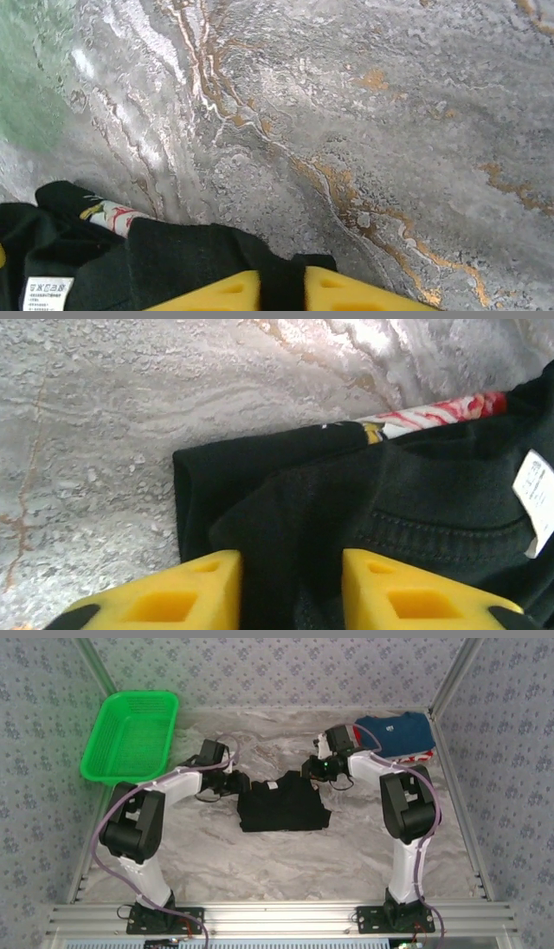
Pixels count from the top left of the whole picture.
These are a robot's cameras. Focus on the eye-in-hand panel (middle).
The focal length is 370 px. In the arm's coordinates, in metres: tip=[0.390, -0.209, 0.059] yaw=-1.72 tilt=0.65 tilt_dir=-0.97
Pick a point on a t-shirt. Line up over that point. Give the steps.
T-shirt: at (433, 487)
Spot straight below the gripper: (292, 570)
Offset right in the picture ~ 0.041 m
Offset up in the picture ~ 0.018 m
Picture right, in the arm's axes = (cos(yaw), sin(yaw)) = (cos(-1.72), sin(-1.72)) = (-0.149, -0.989)
Picture up, in the arm's axes = (-sin(yaw), cos(yaw)) = (0.989, -0.149)
Move = offset right * picture right + offset up * picture up = 0.041 * (-0.149, -0.989) + 0.018 * (0.989, -0.149) = (0.012, -0.043) m
Goal = tip + move = (0.390, -0.209) + (0.012, -0.043) = (0.402, -0.252) m
Distance to move = sqrt(0.012**2 + (-0.043)**2) = 0.045 m
Lined up before the move (within 0.02 m)? 0.045 >= 0.02, so no
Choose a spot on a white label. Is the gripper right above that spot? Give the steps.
White label: at (539, 497)
Spot straight below the gripper: (292, 570)
Offset right in the picture ~ 0.080 m
Offset up in the picture ~ 0.013 m
Picture right, in the arm's axes = (cos(yaw), sin(yaw)) = (cos(-1.72), sin(-1.72)) = (-0.149, -0.989)
Picture up, in the arm's axes = (-sin(yaw), cos(yaw)) = (0.989, -0.149)
Move = offset right * picture right + offset up * picture up = 0.080 * (-0.149, -0.989) + 0.013 * (0.989, -0.149) = (0.001, -0.081) m
Goal = tip + move = (0.390, -0.209) + (0.001, -0.081) = (0.391, -0.290) m
Distance to move = sqrt(0.001**2 + (-0.081)**2) = 0.081 m
Lined up (within 0.02 m)? 0.081 >= 0.02, so no
